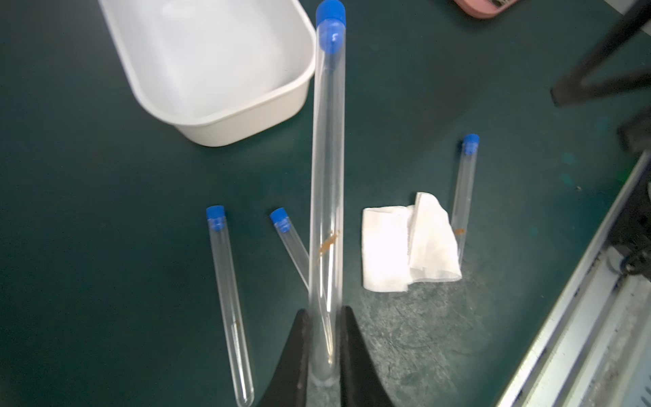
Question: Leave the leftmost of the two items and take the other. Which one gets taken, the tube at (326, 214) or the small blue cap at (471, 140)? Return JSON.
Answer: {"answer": "the small blue cap"}

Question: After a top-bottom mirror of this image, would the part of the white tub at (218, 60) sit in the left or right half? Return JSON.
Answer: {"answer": "left"}

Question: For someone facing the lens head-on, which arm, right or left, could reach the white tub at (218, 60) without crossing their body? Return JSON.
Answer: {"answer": "right"}

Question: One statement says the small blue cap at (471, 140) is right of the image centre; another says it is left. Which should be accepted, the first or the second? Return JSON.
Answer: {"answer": "the first"}

